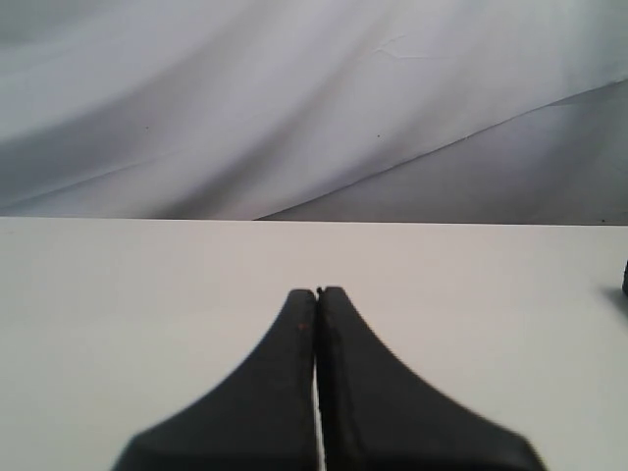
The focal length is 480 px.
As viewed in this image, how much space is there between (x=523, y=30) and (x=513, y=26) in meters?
0.021

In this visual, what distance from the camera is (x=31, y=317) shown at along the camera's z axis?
1.619 ft

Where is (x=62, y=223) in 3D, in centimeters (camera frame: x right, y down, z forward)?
(-36.1, 1.4, 70.4)

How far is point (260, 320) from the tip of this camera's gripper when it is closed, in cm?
38.9

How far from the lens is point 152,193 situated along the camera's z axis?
937 mm

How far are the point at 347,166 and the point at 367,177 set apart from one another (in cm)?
4.7

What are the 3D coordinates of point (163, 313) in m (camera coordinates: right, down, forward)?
(-0.155, 0.104, 0.504)

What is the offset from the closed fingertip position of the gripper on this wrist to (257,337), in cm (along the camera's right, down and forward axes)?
(-5.5, 8.8, 35.2)

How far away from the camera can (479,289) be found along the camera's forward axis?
56.0 centimetres

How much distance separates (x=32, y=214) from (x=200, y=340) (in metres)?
0.651

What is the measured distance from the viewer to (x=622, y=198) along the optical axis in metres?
1.040

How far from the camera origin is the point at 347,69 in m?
0.882

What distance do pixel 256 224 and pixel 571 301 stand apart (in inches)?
16.48

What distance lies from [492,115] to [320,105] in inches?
13.30

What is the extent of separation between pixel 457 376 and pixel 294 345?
383 mm

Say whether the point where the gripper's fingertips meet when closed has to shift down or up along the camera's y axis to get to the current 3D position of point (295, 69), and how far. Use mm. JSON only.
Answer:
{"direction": "up", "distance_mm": 293}

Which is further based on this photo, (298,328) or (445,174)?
(445,174)

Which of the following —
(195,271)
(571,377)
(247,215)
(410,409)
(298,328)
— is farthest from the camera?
(247,215)

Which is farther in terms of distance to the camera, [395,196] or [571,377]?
[395,196]

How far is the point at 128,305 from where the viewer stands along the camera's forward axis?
0.517 m

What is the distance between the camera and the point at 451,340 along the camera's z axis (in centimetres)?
47.2

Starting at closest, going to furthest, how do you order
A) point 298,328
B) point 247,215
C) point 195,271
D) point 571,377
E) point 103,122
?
point 298,328 < point 571,377 < point 195,271 < point 103,122 < point 247,215

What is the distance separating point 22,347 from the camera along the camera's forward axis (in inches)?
17.73

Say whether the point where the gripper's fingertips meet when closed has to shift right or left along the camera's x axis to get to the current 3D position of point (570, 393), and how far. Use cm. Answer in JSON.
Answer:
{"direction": "right", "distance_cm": 21.3}

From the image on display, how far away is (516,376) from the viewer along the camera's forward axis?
427 millimetres

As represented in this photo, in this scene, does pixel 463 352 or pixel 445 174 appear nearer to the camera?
pixel 463 352

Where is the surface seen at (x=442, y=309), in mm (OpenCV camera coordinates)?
(140, 103, 523)
